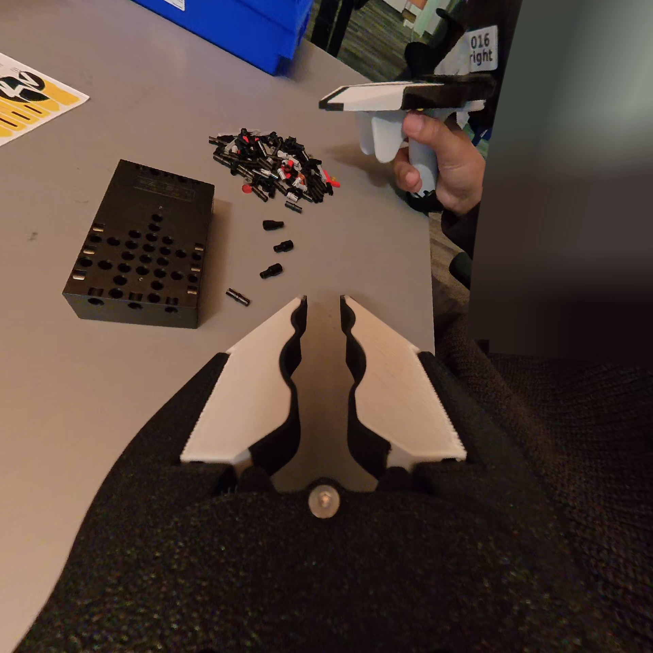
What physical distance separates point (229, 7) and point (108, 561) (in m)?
0.492

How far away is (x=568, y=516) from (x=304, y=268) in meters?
0.217

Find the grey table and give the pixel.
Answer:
(148,134)

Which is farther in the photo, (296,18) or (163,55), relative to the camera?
(296,18)

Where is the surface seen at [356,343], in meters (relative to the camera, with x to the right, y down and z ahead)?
(0.011, 0.006, 0.101)

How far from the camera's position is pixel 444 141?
263mm

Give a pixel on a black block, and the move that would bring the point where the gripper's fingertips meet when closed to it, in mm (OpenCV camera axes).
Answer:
(141,247), offset (-102, -29, -1)

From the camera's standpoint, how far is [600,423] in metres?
0.158

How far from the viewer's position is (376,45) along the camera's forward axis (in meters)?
3.220

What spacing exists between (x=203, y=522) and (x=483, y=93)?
0.354 m

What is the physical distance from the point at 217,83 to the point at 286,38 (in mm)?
110

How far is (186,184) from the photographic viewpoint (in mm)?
186

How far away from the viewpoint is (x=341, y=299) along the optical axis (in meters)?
0.141

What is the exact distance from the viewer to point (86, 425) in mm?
126

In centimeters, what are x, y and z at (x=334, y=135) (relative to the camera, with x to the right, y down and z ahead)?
(1.0, -24.7, 35.5)

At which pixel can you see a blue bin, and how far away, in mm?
[244,28], 329 mm

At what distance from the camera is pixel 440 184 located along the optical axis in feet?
1.022

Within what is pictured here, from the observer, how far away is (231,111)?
0.957 feet

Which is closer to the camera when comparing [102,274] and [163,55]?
[102,274]

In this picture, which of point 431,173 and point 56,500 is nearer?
point 56,500
